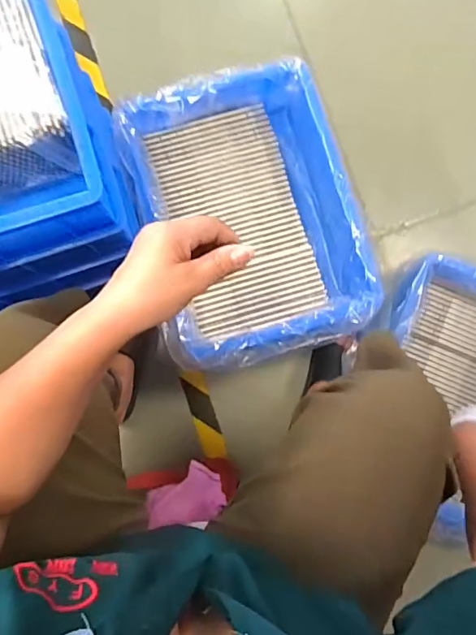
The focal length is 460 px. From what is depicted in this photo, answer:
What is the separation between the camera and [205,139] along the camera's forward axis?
756mm

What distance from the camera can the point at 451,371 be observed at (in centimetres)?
84.1

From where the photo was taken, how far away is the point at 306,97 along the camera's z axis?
71.3cm

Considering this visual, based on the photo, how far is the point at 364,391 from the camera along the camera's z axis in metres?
0.431

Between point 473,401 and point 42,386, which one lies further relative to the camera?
point 473,401

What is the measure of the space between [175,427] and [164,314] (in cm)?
59.1

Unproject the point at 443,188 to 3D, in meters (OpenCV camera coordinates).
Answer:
(0.394, -0.247, 0.885)

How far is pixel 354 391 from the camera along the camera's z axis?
1.441 ft

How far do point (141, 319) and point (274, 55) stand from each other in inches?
31.93

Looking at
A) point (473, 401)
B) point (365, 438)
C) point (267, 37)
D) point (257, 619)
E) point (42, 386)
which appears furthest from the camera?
point (267, 37)

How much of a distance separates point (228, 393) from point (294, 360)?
0.139m

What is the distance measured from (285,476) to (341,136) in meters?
0.724

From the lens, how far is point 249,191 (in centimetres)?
75.4

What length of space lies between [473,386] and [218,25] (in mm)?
870

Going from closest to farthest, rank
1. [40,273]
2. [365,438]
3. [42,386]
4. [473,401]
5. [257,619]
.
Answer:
1. [257,619]
2. [42,386]
3. [365,438]
4. [40,273]
5. [473,401]

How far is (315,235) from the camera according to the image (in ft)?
2.593

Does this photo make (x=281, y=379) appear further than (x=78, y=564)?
Yes

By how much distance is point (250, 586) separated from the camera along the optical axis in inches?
11.45

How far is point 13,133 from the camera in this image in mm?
508

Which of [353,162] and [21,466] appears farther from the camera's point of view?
[353,162]

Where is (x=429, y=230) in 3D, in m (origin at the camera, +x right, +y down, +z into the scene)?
(0.371, -0.169, 0.894)

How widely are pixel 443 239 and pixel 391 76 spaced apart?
0.335 meters

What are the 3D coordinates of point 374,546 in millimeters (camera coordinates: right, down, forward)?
(113, 190, 382)
